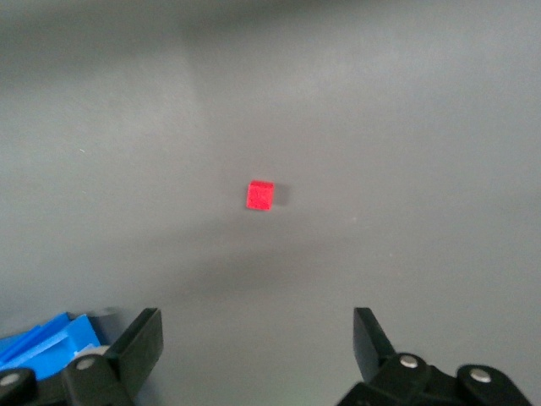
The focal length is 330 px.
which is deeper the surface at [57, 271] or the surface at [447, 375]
surface at [57, 271]

